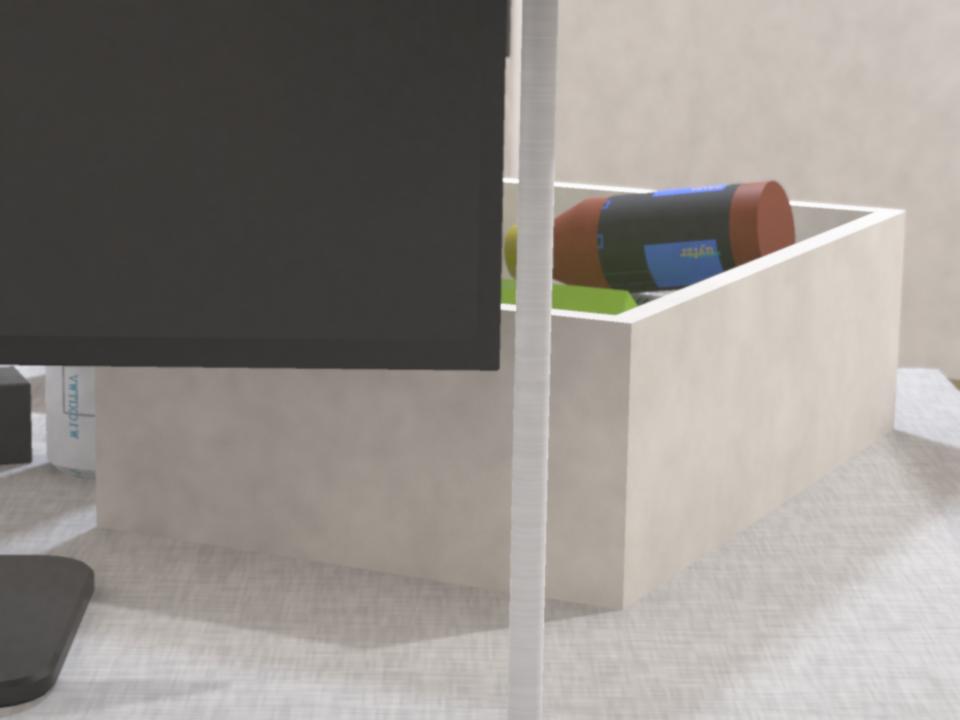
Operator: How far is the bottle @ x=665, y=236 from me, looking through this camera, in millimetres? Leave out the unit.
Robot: 1258
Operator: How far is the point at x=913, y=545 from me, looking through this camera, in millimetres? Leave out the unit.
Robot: 1126
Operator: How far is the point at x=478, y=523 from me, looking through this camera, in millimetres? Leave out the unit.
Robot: 1045
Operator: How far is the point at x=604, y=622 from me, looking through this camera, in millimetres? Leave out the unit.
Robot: 1005
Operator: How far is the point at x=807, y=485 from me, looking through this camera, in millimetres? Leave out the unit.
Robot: 1228
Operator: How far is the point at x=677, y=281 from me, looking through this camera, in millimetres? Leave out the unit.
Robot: 1268
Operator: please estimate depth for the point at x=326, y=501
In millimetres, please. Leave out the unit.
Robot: 1076
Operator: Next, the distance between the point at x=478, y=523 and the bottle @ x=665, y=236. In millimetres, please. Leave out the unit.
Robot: 267
